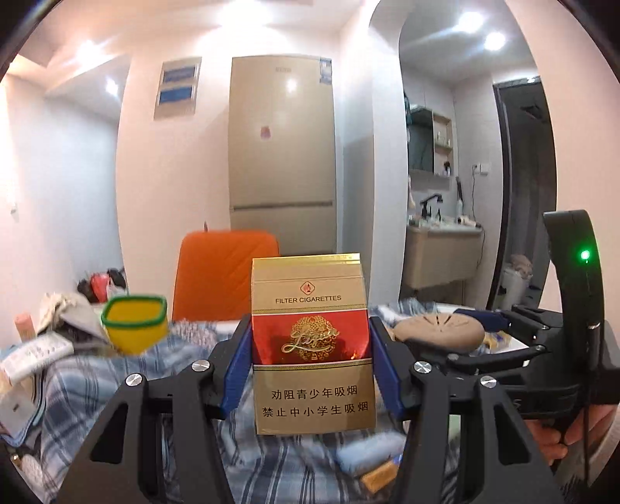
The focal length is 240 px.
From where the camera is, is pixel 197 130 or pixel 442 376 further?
pixel 197 130

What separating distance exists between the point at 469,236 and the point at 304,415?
1901mm

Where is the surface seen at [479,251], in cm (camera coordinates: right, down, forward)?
(142.1, -6.2, 161.1)

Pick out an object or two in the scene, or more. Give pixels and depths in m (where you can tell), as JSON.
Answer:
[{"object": "plaid cloth", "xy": [97, 380]}, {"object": "upright cigarette pack", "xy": [312, 341], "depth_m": 0.108}]

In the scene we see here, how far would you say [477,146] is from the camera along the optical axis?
158.2 cm

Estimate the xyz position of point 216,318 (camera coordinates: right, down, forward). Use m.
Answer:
(-0.295, 0.189, 0.703)

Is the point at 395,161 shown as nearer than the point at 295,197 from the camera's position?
No

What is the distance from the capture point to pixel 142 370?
0.768 feet

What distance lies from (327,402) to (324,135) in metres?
1.175

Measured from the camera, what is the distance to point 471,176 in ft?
5.640

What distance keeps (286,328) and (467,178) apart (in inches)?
93.07

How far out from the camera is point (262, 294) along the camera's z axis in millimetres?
118

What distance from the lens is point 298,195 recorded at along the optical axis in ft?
3.617

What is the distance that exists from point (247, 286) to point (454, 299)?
2.163 meters

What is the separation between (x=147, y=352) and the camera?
30.5 cm

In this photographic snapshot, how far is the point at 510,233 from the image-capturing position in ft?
5.211

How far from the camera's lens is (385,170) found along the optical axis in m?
1.255

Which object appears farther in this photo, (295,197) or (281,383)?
(295,197)
